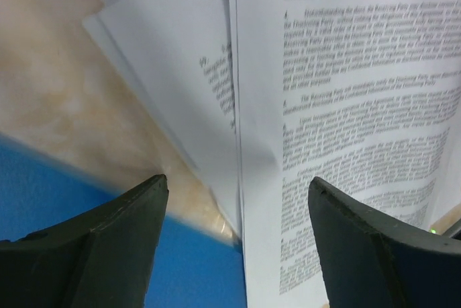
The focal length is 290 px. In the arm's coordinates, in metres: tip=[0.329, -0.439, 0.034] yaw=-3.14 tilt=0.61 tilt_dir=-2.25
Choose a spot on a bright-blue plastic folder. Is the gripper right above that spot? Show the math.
Bright-blue plastic folder: pixel (13, 193)
Spot straight below the gripper: (222, 170)
Error right in the picture ≈ -0.097 m
Error up in the picture ≈ 0.009 m (measured parallel to the ground, though from here the point appears below the landing spot)
Picture right, in the arm's axes = (cos(yaw), sin(yaw)) = (cos(-3.14), sin(-3.14)) = (-1.000, -0.002)
Picture up, in the arm's axes = (-sin(yaw), cos(yaw)) = (0.002, -1.000)
Move = error right × picture right + error up × picture up = -0.097 × (-1.000, -0.002) + 0.009 × (0.002, -1.000) = (0.097, -0.009) m
Goal = tip + move = (0.329, -0.439) + (0.097, -0.009) = (0.426, -0.448) m
Distance to move = √(0.097² + (-0.009)²) = 0.097 m
Lined up (within 0.02 m)? 0.097 ≥ 0.02, so no
